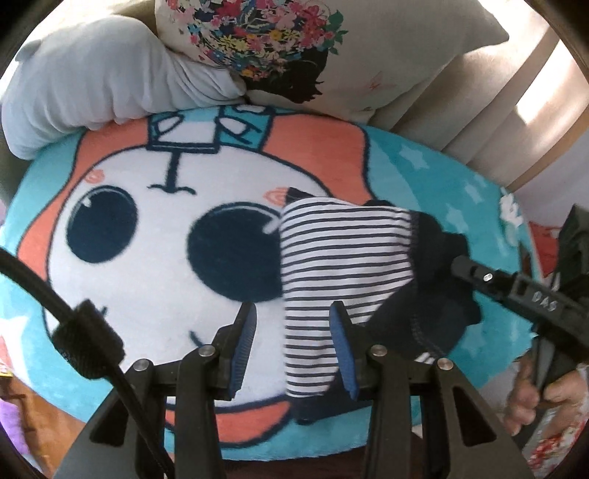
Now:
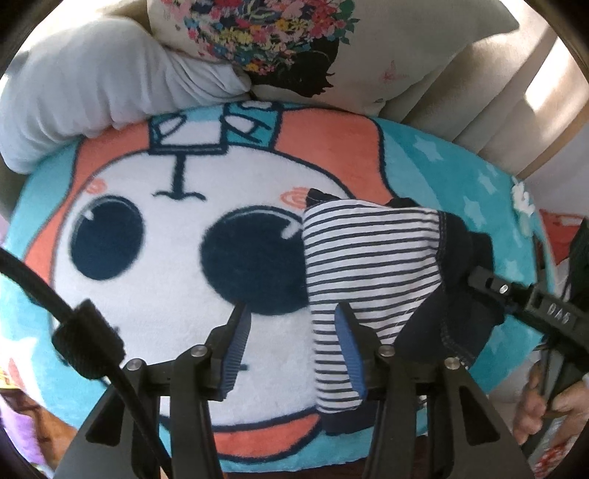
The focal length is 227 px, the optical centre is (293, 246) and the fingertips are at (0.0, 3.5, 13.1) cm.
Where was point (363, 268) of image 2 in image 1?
[331, 258]
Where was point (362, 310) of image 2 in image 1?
[328, 298]
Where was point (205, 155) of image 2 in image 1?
[199, 153]
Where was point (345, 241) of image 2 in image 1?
[316, 234]
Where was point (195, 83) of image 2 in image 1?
[194, 85]
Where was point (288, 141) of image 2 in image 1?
[276, 144]
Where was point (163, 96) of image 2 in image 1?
[163, 96]
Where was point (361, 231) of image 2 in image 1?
[331, 225]
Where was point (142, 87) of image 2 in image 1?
[145, 86]
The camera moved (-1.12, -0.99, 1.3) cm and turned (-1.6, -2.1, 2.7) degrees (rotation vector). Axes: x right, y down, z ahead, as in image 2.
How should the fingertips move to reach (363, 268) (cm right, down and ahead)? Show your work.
Match in image 1: (331, 258)
Lens distortion: too large to triangulate
Depth: about 13.1 cm
Right of the camera: about 4.2 cm
Down from the camera: about 1.3 cm
Offset = (right, down, depth) - fingertips = (4.2, 1.3, 13.1) - (0.0, 3.5, 13.1) = (4.2, -2.2, 0.0) cm
Would the fingertips close on that exact spot? no
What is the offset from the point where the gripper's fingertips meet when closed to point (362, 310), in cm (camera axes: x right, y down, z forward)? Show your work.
Match in image 1: (328, 298)
Lens distortion: too large to triangulate
Depth: about 12.5 cm
Right of the camera: about 4.0 cm
Down from the camera: about 3.7 cm
Offset = (right, down, depth) - fingertips = (4.0, 3.7, 12.5) - (0.0, 3.5, 13.1) = (4.0, 0.2, -0.6) cm
Would the fingertips close on that exact spot? maybe
